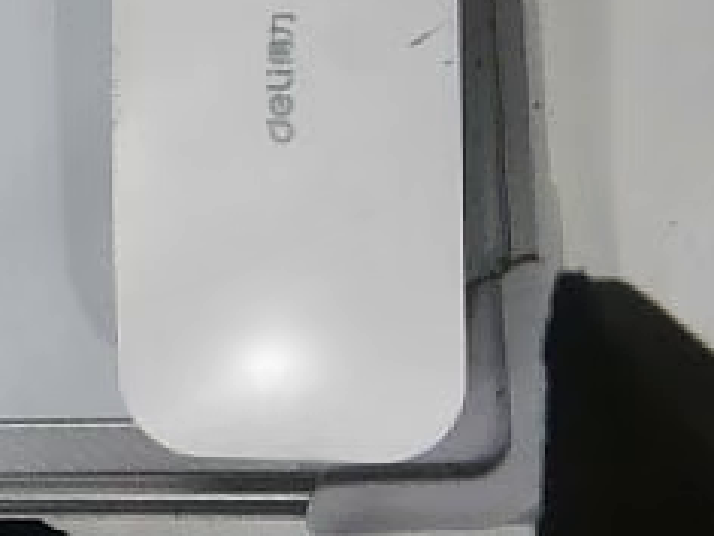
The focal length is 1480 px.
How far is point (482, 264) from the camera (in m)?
0.290
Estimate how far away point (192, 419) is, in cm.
26.8
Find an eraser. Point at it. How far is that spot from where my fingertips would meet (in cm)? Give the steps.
Where the fingertips would meet: at (186, 380), depth ≈ 12.1 cm
Eraser: at (285, 174), depth ≈ 26.6 cm
Forward = object depth − fingertip depth = 26.6 − 12.1 = 14.5 cm
Right of the fingertips ≈ 1.6 cm
Down from the fingertips ≈ -0.6 cm
Distance = √(forward² + right² + down²) = √(14.5² + 1.6² + (-0.6)²) = 14.6 cm
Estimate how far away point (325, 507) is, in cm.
28.7
